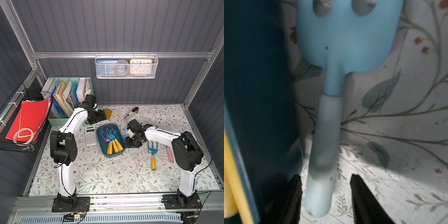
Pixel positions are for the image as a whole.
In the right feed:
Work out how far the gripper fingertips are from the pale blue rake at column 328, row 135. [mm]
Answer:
My estimate: 33 mm.
